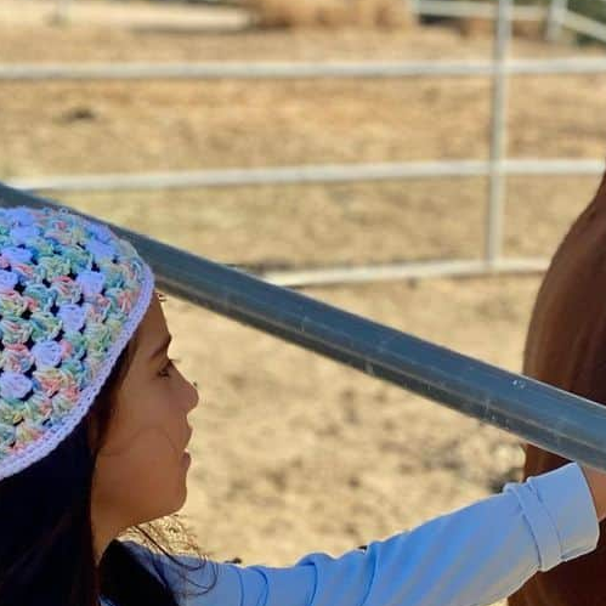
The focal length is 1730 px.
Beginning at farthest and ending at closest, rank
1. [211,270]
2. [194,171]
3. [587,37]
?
1. [587,37]
2. [194,171]
3. [211,270]

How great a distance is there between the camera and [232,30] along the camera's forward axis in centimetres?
1427

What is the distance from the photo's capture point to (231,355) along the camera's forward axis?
6.46 meters

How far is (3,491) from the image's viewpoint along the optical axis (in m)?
1.45

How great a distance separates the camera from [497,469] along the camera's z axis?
5356 millimetres

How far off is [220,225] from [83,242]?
694 cm

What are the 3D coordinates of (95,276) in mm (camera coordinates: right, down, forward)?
(-171, -22, 1437)

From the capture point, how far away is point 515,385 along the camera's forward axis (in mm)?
1318

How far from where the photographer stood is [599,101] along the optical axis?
39.1 feet

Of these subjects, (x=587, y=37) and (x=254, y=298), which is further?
(x=587, y=37)

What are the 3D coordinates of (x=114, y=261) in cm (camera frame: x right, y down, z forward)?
(-16, -3, 147)

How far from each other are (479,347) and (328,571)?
5048 millimetres

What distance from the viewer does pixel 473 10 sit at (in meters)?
14.9

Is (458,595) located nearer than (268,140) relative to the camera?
Yes

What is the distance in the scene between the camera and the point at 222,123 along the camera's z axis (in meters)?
10.6

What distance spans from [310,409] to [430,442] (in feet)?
1.66

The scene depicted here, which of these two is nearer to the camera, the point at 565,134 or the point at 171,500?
the point at 171,500

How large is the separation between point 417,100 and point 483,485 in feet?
21.8

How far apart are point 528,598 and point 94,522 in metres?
1.02

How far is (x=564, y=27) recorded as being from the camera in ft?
51.2

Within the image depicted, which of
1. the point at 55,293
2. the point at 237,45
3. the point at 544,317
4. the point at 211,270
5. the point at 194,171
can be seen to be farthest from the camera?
the point at 237,45

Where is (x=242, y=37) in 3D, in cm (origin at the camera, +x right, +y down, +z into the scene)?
(-47, -209, 1384)

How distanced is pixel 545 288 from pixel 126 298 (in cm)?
176
